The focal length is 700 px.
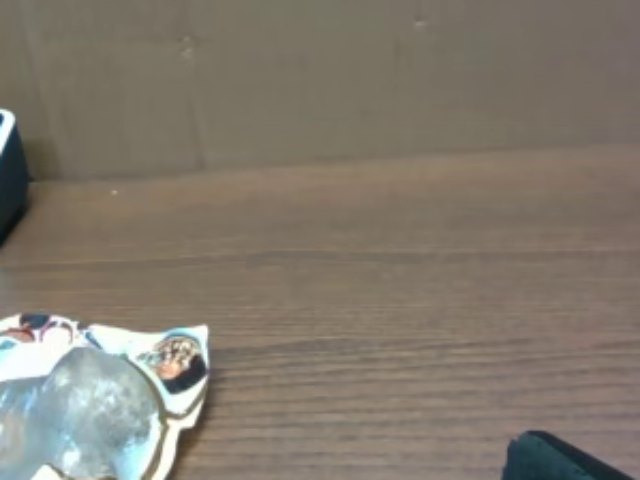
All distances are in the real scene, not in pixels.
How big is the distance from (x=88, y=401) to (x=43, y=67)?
1.294 feet

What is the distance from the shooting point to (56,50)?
59.5 cm

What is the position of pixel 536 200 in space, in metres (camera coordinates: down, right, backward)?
(-0.029, 0.150, -0.539)

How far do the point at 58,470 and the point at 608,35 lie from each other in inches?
19.75

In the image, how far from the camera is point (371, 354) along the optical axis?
39.8 centimetres

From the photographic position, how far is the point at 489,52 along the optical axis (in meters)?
0.581

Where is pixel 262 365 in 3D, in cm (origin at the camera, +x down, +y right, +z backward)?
(7.0, -3.3, -39.5)

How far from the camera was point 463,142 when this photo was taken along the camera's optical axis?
24.41 inches

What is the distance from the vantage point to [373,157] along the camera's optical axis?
63.0 cm

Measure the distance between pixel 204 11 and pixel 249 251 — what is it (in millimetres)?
217

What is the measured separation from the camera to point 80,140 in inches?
25.14

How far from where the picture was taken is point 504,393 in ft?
1.207

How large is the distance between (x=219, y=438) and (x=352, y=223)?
22.7 cm

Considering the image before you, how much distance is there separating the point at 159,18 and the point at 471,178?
289mm

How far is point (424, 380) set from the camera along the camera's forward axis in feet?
1.239

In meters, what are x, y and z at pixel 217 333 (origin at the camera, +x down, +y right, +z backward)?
(0.057, -0.063, -0.423)

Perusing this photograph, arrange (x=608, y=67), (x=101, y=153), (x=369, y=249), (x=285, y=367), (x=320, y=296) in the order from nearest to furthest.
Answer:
(x=285, y=367), (x=320, y=296), (x=369, y=249), (x=608, y=67), (x=101, y=153)

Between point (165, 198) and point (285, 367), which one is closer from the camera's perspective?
point (285, 367)

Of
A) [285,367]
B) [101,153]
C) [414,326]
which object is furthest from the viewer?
[101,153]

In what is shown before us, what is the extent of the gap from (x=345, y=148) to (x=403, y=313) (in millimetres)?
236

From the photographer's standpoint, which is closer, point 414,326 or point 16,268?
point 414,326

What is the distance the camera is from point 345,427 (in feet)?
1.155

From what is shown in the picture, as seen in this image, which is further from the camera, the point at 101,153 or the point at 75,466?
the point at 101,153
